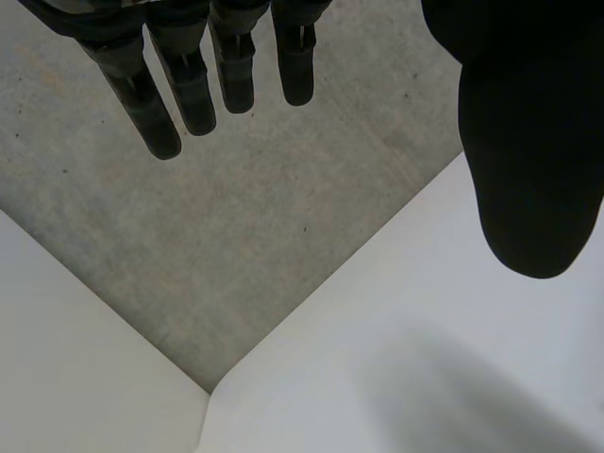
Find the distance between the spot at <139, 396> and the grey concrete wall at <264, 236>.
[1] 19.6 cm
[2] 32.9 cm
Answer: [2] 32.9 cm
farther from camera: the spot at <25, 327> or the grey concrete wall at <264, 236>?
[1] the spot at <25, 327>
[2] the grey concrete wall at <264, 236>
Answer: [2] the grey concrete wall at <264, 236>
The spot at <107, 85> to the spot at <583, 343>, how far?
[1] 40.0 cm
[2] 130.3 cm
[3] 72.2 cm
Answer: [3] 72.2 cm
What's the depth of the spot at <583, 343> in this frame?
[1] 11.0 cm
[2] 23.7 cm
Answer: [2] 23.7 cm
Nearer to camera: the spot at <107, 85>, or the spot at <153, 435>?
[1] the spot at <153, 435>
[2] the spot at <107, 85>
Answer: [1] the spot at <153, 435>
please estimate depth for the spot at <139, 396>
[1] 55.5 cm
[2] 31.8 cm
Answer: [1] 55.5 cm
